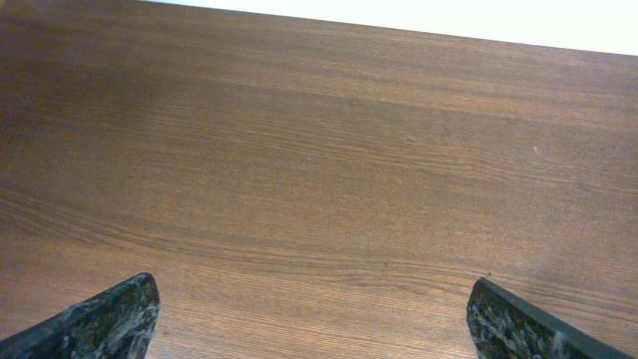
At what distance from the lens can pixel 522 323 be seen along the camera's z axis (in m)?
0.073

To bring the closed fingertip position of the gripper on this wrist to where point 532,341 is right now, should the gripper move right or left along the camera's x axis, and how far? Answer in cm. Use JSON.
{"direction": "right", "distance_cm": 4.7}

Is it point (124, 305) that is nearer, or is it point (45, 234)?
point (124, 305)

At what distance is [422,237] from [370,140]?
15.8cm

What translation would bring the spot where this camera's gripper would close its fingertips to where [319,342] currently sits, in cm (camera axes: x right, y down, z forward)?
(0.1, 16.4, 29.7)

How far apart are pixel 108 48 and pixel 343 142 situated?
16.87 inches

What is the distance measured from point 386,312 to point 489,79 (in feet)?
1.295

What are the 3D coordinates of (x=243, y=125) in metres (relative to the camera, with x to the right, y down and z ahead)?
(-0.115, -0.083, 0.490)

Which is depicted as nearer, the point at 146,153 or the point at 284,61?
the point at 146,153

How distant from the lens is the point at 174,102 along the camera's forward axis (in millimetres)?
504

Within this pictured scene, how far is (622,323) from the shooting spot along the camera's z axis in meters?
0.398

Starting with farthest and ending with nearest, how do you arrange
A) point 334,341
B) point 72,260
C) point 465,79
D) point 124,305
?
1. point 465,79
2. point 72,260
3. point 334,341
4. point 124,305

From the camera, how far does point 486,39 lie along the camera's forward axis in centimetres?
54.1

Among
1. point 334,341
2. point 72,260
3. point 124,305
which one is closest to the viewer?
point 124,305

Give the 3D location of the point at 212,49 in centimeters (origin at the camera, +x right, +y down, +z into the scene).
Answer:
(-17.8, -21.7, 53.7)

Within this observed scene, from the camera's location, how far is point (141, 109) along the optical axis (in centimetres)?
50.0

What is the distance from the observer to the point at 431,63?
52.6 cm

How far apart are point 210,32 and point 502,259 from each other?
22.44 inches

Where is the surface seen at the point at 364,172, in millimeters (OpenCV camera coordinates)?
(64, -11, 465)

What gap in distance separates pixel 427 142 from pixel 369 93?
11.8 centimetres

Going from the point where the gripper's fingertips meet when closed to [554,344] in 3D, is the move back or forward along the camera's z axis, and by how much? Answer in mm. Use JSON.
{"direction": "back", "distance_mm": 31}

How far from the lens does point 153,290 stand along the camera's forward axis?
0.091 metres

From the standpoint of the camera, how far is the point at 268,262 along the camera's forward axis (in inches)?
16.65

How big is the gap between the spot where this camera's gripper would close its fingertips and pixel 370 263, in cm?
34.3

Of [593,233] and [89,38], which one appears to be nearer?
[593,233]

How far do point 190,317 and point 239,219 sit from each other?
0.441ft

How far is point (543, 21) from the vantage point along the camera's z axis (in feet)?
1.633
